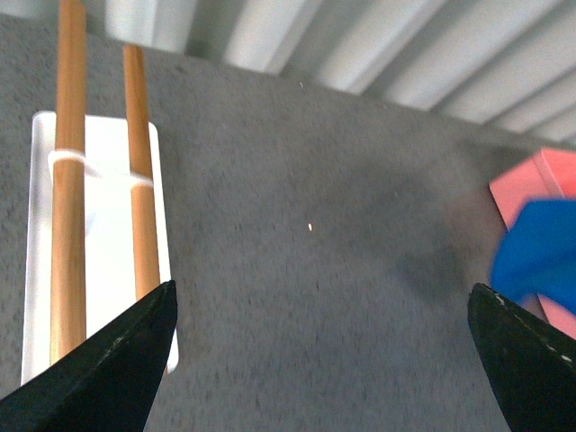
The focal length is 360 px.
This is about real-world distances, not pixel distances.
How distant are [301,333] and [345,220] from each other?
160mm

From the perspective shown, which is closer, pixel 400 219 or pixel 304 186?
pixel 304 186

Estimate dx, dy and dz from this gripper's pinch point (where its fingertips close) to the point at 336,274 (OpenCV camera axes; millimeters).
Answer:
(47, 40, 314)

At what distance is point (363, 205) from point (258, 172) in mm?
151

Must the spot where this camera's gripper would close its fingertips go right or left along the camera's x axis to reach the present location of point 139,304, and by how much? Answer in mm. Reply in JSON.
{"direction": "left", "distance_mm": 45}

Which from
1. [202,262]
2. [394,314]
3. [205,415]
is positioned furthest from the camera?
[394,314]

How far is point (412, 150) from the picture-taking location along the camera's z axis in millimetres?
588

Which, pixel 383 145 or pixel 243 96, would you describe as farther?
pixel 383 145

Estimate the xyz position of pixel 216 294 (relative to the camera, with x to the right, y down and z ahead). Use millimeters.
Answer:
(-68, 70, 343)

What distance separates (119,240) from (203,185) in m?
0.108

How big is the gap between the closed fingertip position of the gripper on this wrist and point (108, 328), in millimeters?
54

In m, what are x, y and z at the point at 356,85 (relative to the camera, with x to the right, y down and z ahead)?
(0.108, -0.212, 0.560)

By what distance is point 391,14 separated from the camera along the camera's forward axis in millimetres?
447

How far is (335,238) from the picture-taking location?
0.438 meters

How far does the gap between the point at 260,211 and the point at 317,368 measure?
0.175 metres

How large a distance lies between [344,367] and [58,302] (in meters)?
0.295

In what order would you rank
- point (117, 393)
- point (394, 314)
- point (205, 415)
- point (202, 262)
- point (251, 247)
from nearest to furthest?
point (117, 393) → point (205, 415) → point (202, 262) → point (251, 247) → point (394, 314)

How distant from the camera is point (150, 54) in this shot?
1.415ft

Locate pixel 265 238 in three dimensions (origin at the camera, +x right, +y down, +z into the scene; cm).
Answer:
(-2.5, 1.8, 39.4)

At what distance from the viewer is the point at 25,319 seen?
0.862ft

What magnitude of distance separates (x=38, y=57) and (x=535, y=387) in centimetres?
46.2

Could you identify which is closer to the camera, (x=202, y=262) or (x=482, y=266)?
(x=202, y=262)

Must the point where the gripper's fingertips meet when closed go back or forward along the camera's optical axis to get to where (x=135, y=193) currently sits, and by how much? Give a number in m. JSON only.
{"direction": "forward", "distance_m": 0.093}

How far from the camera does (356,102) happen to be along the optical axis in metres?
0.578

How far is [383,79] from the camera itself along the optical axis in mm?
609

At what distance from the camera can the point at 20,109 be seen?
1.085ft

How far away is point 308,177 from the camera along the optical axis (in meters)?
0.460
